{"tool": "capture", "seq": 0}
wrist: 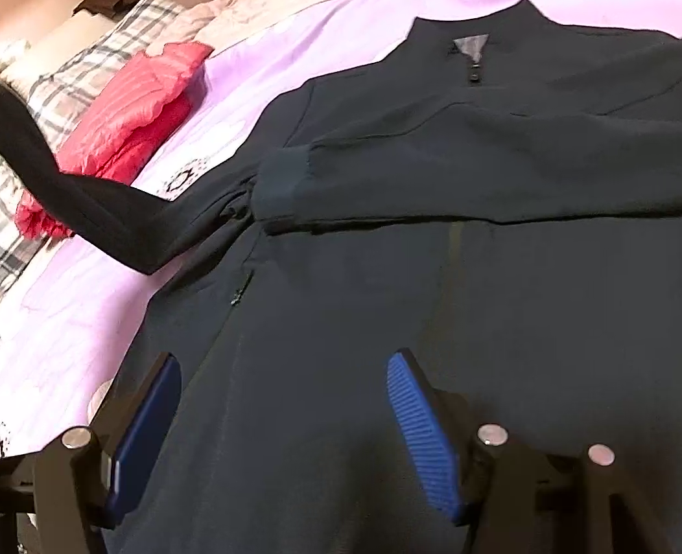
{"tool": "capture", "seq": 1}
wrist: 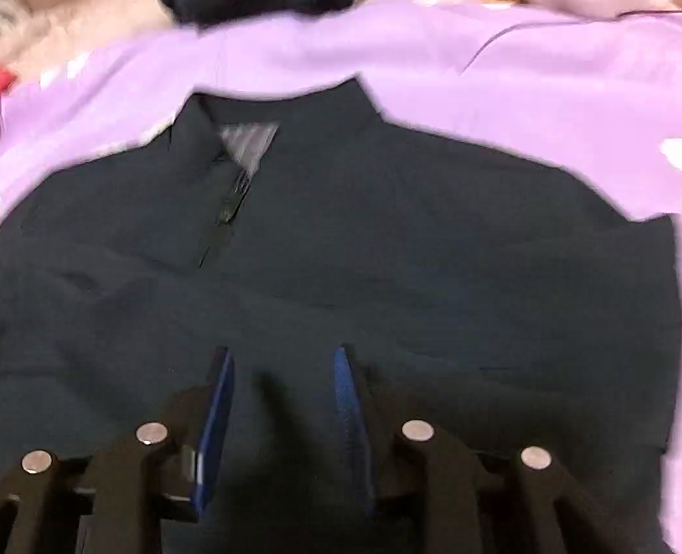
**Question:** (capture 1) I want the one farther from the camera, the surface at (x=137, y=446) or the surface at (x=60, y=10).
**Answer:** the surface at (x=60, y=10)

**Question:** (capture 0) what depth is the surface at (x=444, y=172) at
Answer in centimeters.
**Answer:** ~29.5cm

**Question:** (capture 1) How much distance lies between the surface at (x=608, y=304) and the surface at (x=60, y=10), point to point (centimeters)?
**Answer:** ~146.3cm

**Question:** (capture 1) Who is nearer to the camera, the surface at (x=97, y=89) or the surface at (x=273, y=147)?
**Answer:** the surface at (x=273, y=147)

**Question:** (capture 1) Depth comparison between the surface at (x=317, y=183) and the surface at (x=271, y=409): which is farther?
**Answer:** the surface at (x=317, y=183)

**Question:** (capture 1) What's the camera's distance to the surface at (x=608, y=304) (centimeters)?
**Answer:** ~16.5cm

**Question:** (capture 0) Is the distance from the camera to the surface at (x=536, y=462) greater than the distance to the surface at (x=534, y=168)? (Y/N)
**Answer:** N

